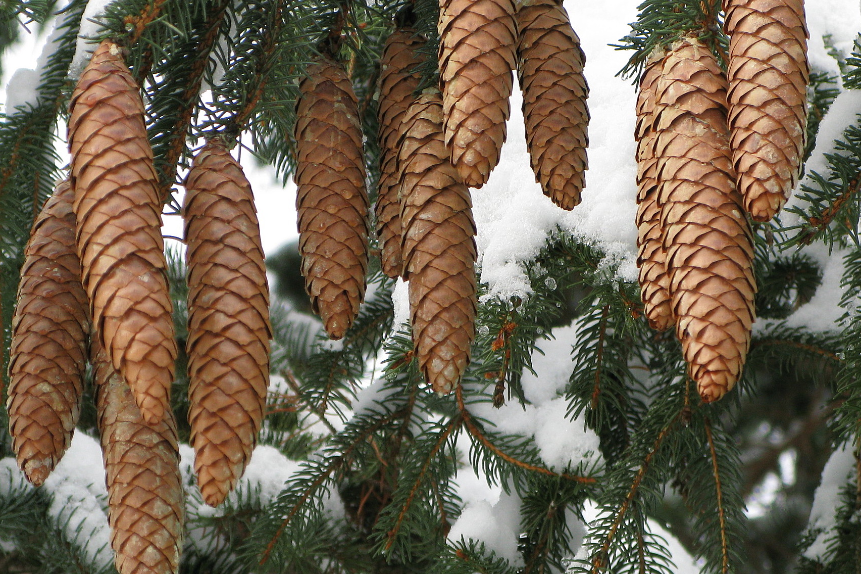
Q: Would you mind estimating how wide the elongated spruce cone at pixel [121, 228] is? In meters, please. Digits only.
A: 0.029
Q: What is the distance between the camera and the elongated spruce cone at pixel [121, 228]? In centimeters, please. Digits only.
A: 47.9
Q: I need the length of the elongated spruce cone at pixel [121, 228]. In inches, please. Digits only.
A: 5.3
